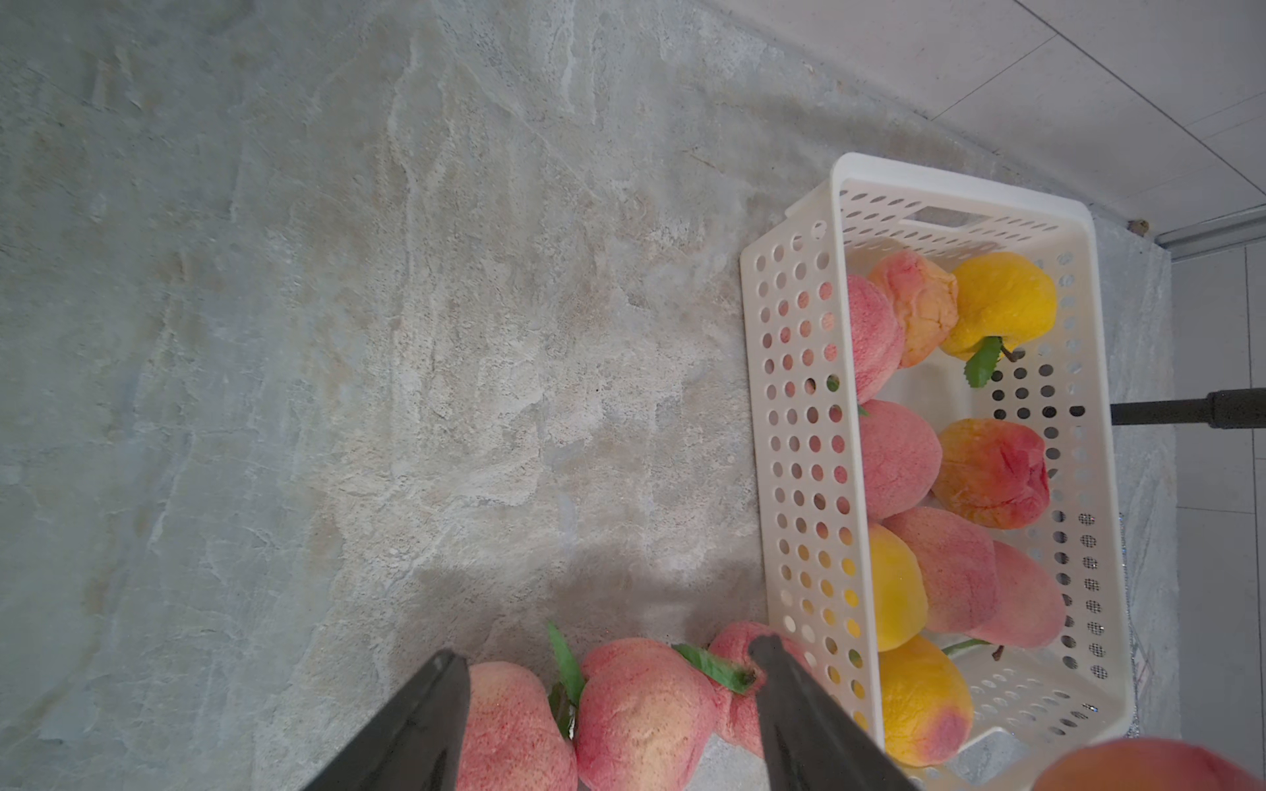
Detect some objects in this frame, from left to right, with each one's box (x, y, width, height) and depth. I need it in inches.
1. pink peach: [456, 662, 122, 129], 6.6 in
2. pink peach: [575, 638, 143, 153], 7.3 in
3. pink peach: [709, 622, 102, 136], 9.0 in
4. white plastic basket: [740, 154, 394, 637], 12.5 in
5. pink peach: [847, 276, 58, 127], 9.3 in
6. pink peach: [859, 399, 83, 122], 9.6 in
7. pink peach: [868, 250, 90, 118], 11.0 in
8. yellow lemon: [869, 523, 59, 128], 9.2 in
9. yellow lemon: [879, 636, 95, 131], 9.8 in
10. pink peach: [884, 507, 116, 126], 10.5 in
11. pink peach: [932, 419, 118, 110], 11.7 in
12. yellow lemon: [941, 252, 116, 108], 11.7 in
13. pink peach: [966, 541, 99, 108], 11.7 in

